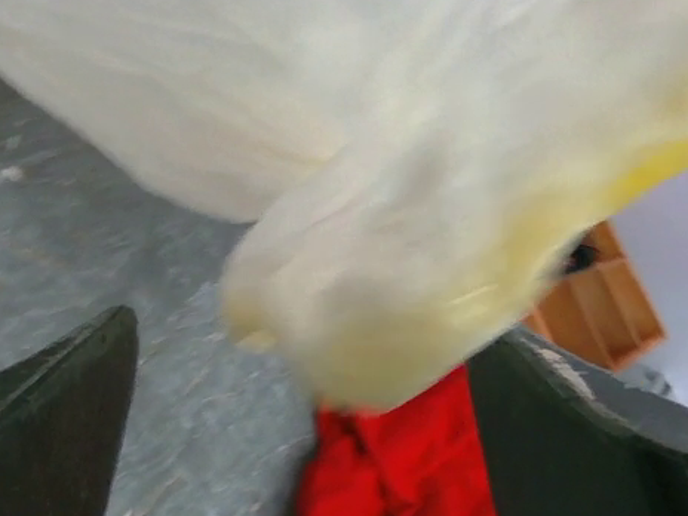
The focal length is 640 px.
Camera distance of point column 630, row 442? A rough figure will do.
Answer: 76 mm
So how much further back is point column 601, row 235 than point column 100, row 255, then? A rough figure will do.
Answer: 388 mm
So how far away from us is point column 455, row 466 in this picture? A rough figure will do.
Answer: 364 mm
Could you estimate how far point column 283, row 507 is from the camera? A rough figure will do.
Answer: 317 mm
